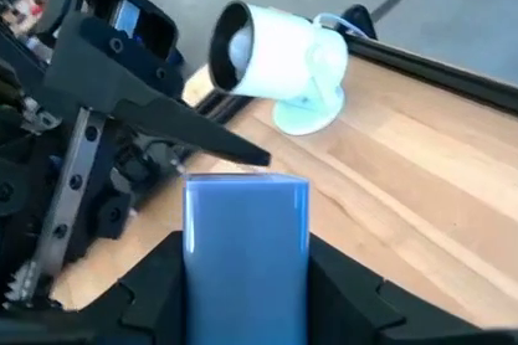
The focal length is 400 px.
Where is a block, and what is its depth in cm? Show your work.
Position in the image: (246, 245)
Opposite edges: (188, 289), (306, 289)
Span in pixels = 306 - 188 = 118 px
Real span ~ 2.5 cm
Depth = focal length * real span / span in pixels = 400 * 2.5 / 118 = 8.5 cm
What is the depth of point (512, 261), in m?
0.349
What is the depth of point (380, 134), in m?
0.498
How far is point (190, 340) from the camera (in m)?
0.086
